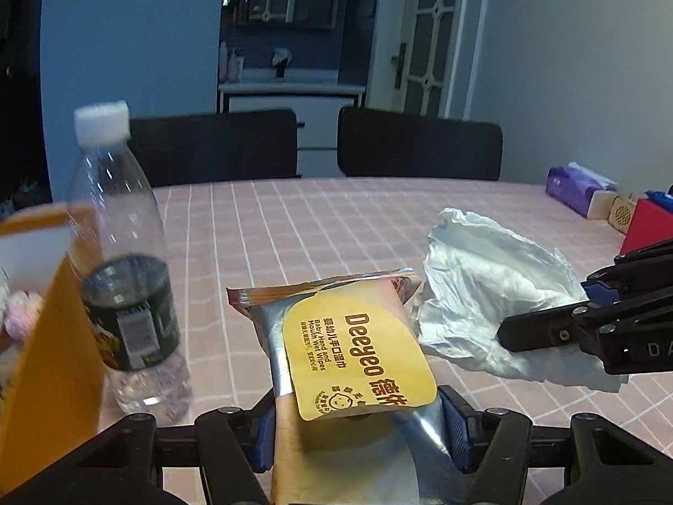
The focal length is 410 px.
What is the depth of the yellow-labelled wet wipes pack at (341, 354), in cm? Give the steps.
Actual size: about 4.1 cm
Edges: (288, 366), (414, 338)
Apparent size = sqrt((414 - 288)^2 + (366 - 338)^2) = 129 px
Distance from the camera = focal length * actual size / apparent size = 410 * 4.1 / 129 = 13.0 cm
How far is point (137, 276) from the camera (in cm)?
20.2
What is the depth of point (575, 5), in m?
0.763
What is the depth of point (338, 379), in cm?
11.9
